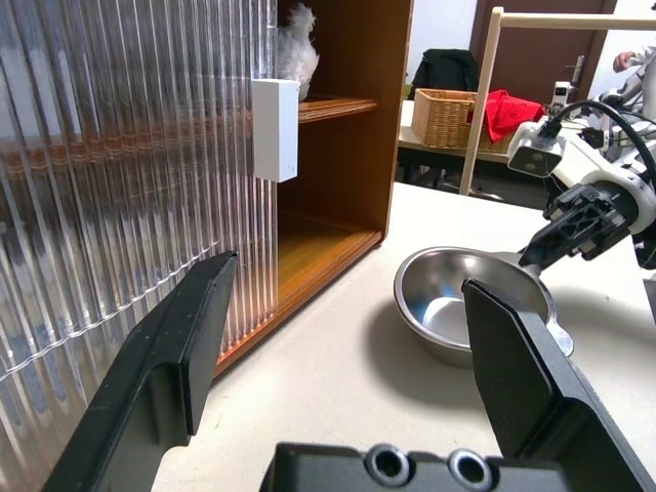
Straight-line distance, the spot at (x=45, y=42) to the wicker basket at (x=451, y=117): 106.0 cm.
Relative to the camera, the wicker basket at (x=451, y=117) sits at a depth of 107.1 cm.
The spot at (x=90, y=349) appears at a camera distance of 18.8 cm.
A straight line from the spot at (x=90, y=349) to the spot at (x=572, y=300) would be 39.9 cm long.
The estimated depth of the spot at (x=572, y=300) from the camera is 38.6 cm.
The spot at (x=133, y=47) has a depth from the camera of 16.8 cm.
